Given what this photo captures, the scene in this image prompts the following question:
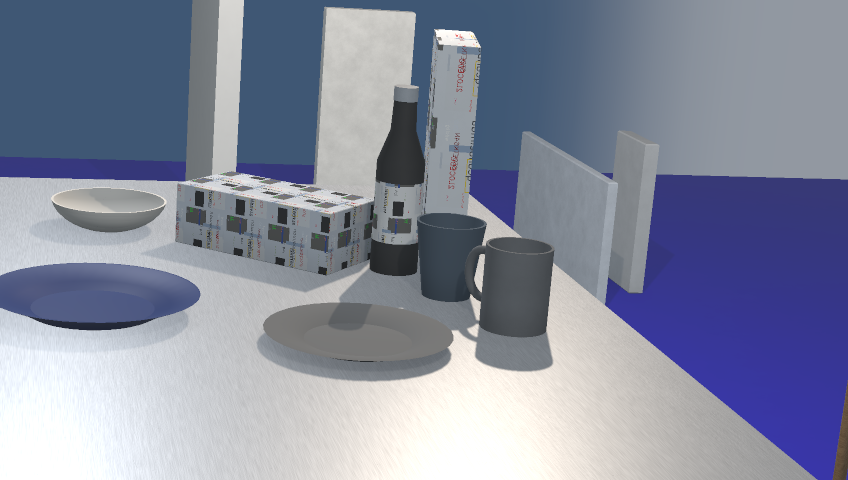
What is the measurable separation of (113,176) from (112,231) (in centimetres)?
407.8

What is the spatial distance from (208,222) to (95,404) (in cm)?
57.5

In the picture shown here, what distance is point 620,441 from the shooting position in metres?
1.340

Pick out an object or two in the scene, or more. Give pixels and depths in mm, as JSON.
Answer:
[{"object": "plate", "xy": [358, 332], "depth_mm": 1582}, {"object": "box", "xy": [275, 221], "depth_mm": 1829}]

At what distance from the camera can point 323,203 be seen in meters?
1.841

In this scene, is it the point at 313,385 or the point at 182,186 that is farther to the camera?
the point at 182,186

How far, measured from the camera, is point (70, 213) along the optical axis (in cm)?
189.4

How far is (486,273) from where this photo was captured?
163.0cm

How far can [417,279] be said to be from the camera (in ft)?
5.977

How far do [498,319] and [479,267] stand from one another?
28.3cm

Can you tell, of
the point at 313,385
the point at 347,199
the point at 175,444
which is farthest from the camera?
the point at 347,199

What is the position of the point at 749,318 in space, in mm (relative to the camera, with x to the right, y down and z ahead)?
(1011, 244, 4608)

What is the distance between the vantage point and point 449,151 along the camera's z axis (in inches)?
76.63

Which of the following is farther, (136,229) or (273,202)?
(136,229)

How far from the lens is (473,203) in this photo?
227.2cm

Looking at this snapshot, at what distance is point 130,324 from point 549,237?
3513mm

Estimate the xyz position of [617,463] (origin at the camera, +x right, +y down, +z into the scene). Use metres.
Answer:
(0.168, 0.194, 1.288)

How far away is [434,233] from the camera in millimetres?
1710
